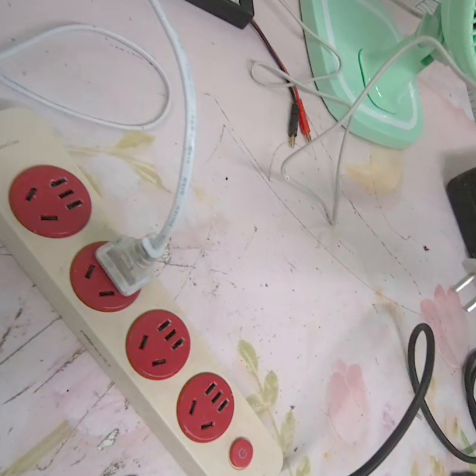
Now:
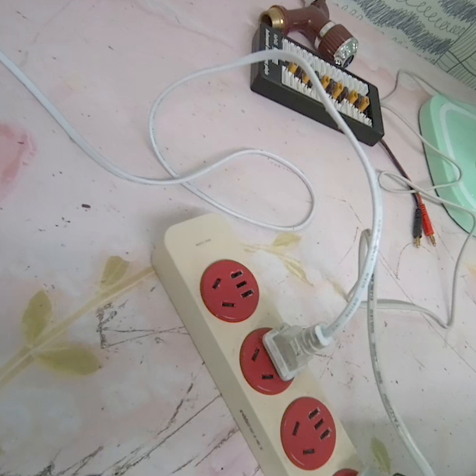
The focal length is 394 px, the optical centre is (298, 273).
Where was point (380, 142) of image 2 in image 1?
[251, 24]
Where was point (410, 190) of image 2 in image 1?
[286, 83]
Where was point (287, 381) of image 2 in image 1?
[130, 296]
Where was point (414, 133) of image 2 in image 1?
[292, 14]
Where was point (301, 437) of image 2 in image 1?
[150, 350]
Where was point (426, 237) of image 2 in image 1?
[302, 136]
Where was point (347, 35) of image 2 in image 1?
out of view
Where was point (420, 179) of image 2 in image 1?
[299, 71]
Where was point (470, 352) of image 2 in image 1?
[343, 251]
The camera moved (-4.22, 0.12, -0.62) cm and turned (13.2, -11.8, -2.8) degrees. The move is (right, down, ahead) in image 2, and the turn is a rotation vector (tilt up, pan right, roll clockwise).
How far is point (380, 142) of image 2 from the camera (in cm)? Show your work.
Same point in image 1: (251, 24)
Lens distortion: small, but non-square pixels can throw off triangulation
Estimated depth ~ 42.9 cm
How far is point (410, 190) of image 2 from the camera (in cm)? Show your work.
Same point in image 1: (286, 83)
Lens distortion: small, but non-square pixels can throw off triangulation
Estimated depth ~ 42.4 cm
